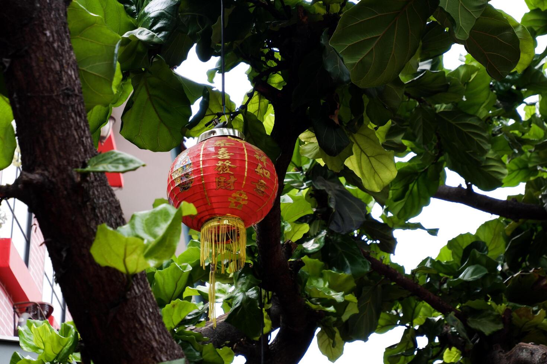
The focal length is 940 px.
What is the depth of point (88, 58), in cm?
224.2
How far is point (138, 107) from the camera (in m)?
2.837
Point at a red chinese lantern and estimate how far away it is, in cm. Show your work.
Location: (223, 195)
Edge pixels: (213, 321), (223, 127)
Apparent size = sqrt((223 - 213)^2 + (321 - 127)^2) = 194 px
Physical size: about 52.2 cm
Depth = focal length * physical size / apparent size = 940 * 52.2 / 194 = 252.9 cm
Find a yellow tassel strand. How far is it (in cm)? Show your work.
Location: (222, 248)
Edge pixels: (213, 325), (229, 215)
Apparent size = sqrt((229 - 213)^2 + (325 - 215)^2) = 111 px
Physical size: about 30.2 cm
Depth = focal length * physical size / apparent size = 940 * 30.2 / 111 = 255.7 cm
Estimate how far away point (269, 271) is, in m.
2.975
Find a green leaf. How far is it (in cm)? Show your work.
Location: (157, 109)
Edge pixels: (148, 149), (166, 64)
Apparent size = sqrt((166 - 148)^2 + (149 - 64)^2) = 87 px
Physical size: about 26.2 cm
Depth = focal length * physical size / apparent size = 940 * 26.2 / 87 = 283.1 cm
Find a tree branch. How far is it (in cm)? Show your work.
Location: (412, 288)
Edge pixels: (361, 250), (465, 320)
Apparent size = sqrt((465 - 361)^2 + (320 - 250)^2) = 125 px
Physical size: about 45.7 cm
Depth = focal length * physical size / apparent size = 940 * 45.7 / 125 = 343.7 cm
